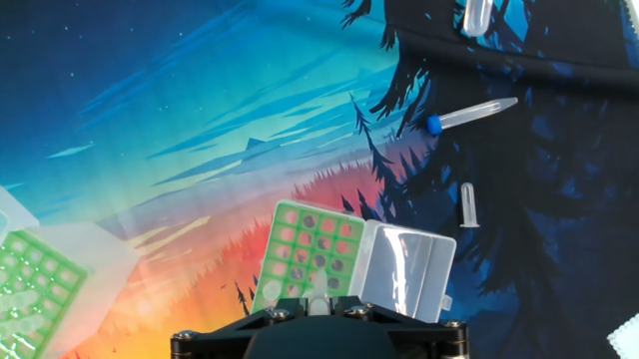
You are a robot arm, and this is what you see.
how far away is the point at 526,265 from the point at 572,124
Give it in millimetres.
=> The estimated distance from the point at 526,265 to the point at 572,124 is 176mm.
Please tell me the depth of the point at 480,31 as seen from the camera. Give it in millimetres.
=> Looking through the camera, the point at 480,31 is about 533mm away.
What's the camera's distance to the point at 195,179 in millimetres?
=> The camera sees the point at 195,179 at a depth of 563mm.
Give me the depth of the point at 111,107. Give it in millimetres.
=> Seen from the camera, the point at 111,107 lies at a depth of 567mm.
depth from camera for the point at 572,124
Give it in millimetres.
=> The depth of the point at 572,124 is 535mm.
